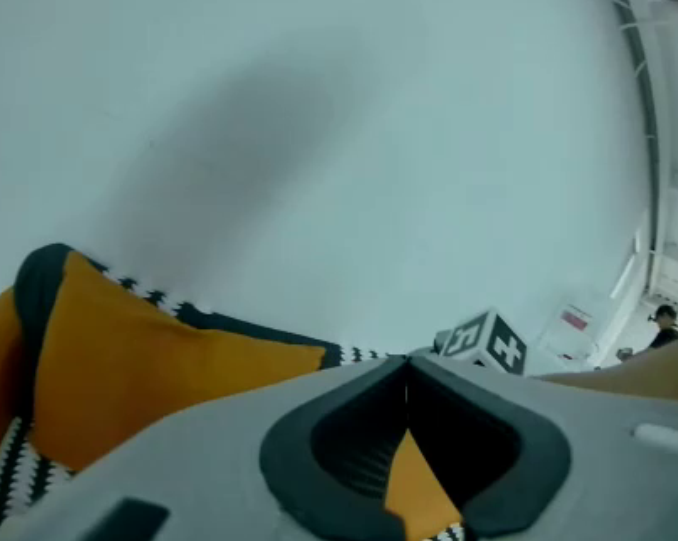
I want the one farther from the camera, the spot at pixel <619, 229> or the spot at pixel <192, 308>.
Answer: The spot at pixel <619, 229>.
Could you estimate how far the spot at pixel <545, 309> is from the camera?
Answer: 46.0 inches.
Tell me the distance from the viewpoint to the spot at pixel <259, 185>.
Answer: 20.2 inches.
The spot at pixel <522, 301> or the spot at pixel <288, 335>: which one is nearer the camera?
Answer: The spot at pixel <288, 335>.
I want to know how far the spot at pixel <224, 172> is from the camera.
Answer: 19.0 inches.
distance the spot at pixel <259, 185> and the spot at pixel <224, 172>
Answer: 2.9 inches.
